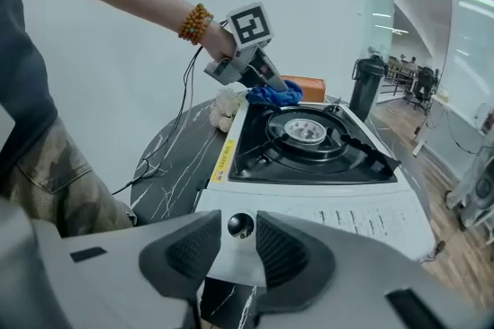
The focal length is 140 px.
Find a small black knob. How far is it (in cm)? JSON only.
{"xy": [238, 226], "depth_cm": 10.6}
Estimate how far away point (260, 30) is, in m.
0.180
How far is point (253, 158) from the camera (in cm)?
17.1
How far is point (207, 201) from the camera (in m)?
0.127
